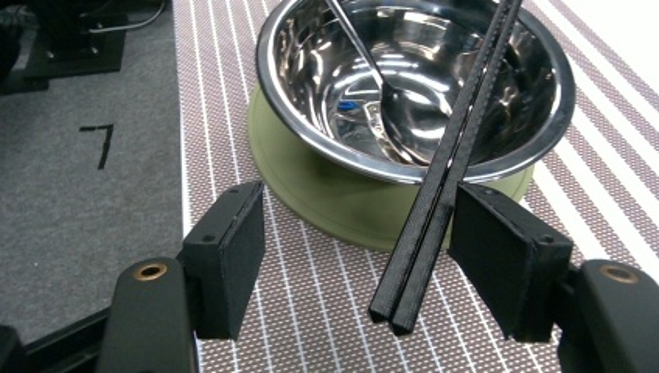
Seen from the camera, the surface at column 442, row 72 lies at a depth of 7.7 inches.
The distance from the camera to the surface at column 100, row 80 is 45.0 inches.
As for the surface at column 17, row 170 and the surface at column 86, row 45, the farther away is the surface at column 86, row 45.
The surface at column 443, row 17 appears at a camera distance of 7.3 inches.
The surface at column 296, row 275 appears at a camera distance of 5.9 inches.
